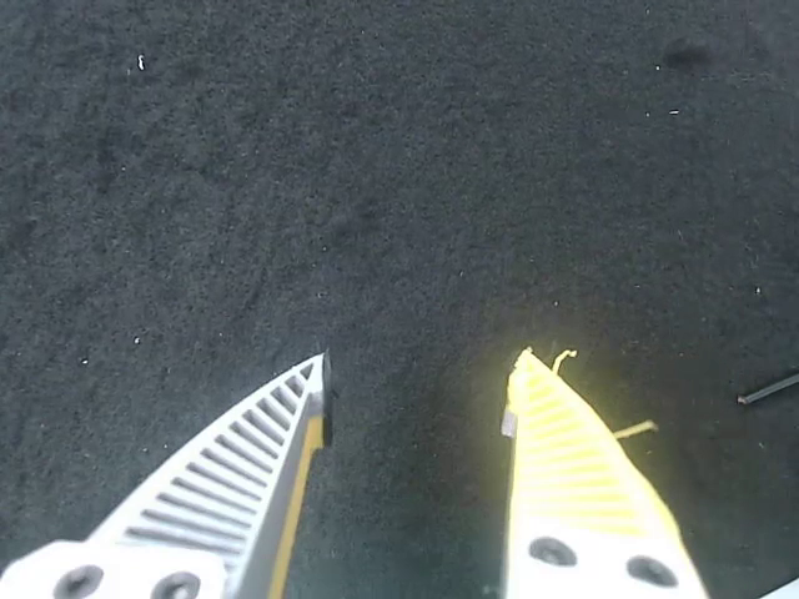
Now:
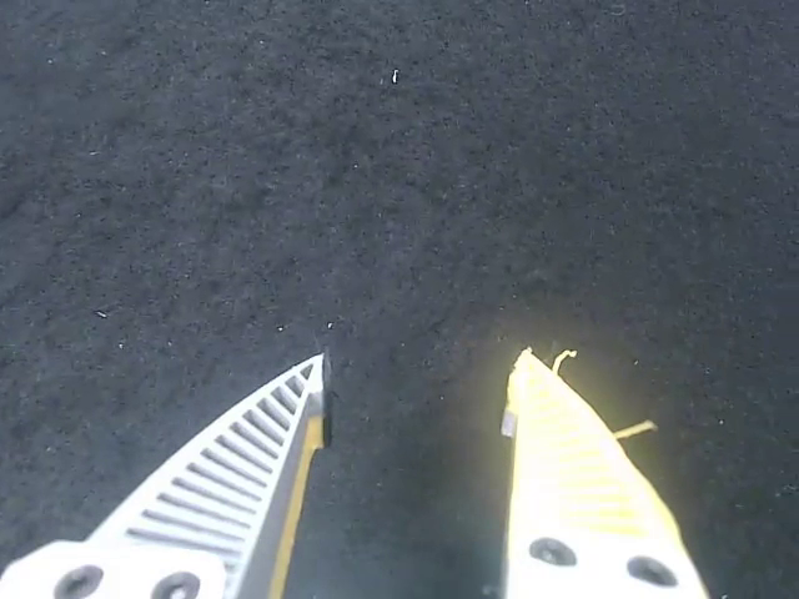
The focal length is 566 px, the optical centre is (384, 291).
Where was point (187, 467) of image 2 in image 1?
on the gripper
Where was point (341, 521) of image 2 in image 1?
hidden
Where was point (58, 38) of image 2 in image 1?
out of view
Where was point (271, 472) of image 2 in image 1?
on the gripper
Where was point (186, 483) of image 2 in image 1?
on the gripper
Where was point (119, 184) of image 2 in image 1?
out of view
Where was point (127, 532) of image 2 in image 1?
on the gripper
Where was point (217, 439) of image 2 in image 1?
on the gripper
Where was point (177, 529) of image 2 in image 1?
on the gripper
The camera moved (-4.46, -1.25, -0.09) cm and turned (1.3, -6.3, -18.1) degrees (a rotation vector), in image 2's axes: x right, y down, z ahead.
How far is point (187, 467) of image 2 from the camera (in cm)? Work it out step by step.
In image 1: it moves with the camera, so can't triangulate
Depth ≈ 9.4 cm
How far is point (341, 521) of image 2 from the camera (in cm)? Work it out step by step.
In image 1: hidden, so can't triangulate
Depth ≈ 17.5 cm
